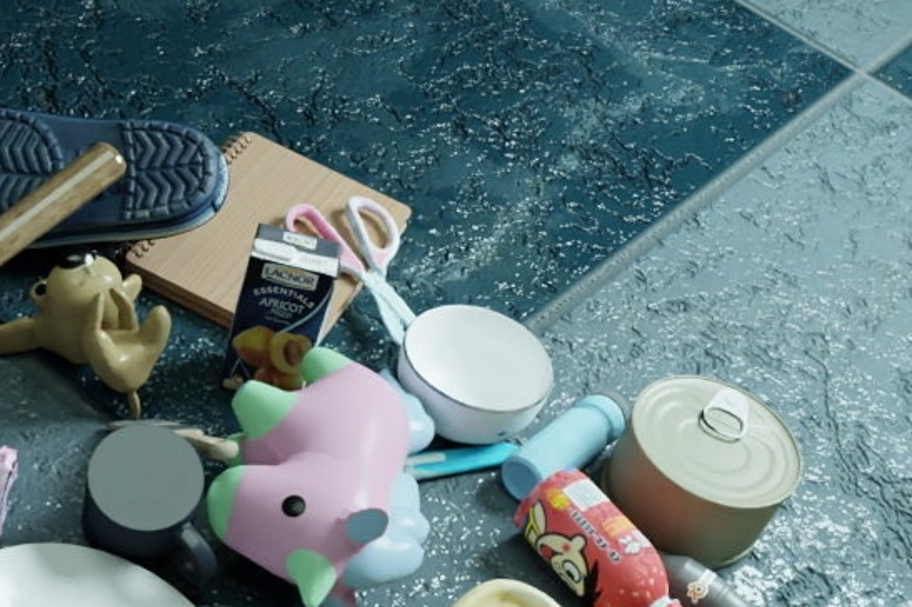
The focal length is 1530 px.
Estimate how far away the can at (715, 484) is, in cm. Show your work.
Edges: (629, 410), (773, 517)
Actual span across the line of sight ≈ 13.1 cm
Apparent span = √((773 − 629)² + (517 − 410)²) = 179 px
Depth = focal length × actual span / apparent span = 1530 × 13.1 / 179 = 112.0 cm
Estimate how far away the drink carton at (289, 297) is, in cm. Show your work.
Edges: (276, 225), (234, 389)
Actual span across the line of sight ≈ 11.9 cm
Apparent span = √((276 − 234)² + (389 − 225)²) = 169 px
Depth = focal length × actual span / apparent span = 1530 × 11.9 / 169 = 107.7 cm
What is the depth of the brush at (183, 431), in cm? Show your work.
Edges: (111, 422), (237, 457)
Actual span across the line of sight ≈ 8.6 cm
Apparent span = √((237 − 111)² + (457 − 422)²) = 131 px
Depth = focal length × actual span / apparent span = 1530 × 8.6 / 131 = 100.4 cm
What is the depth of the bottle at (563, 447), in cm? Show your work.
Edges: (507, 491), (621, 405)
Actual span across the line of sight ≈ 10.5 cm
Apparent span = √((621 − 507)² + (491 − 405)²) = 143 px
Depth = focal length × actual span / apparent span = 1530 × 10.5 / 143 = 112.3 cm
